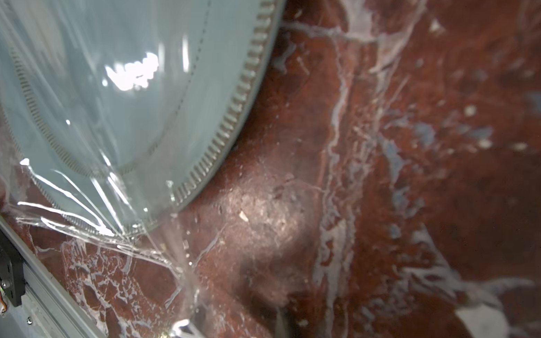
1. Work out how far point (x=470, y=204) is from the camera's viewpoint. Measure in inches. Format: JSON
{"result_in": 2.7}
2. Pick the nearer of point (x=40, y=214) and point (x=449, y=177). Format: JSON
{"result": "point (x=449, y=177)"}
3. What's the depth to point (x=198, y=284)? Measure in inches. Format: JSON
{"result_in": 4.4}
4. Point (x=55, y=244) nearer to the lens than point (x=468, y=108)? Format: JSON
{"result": false}
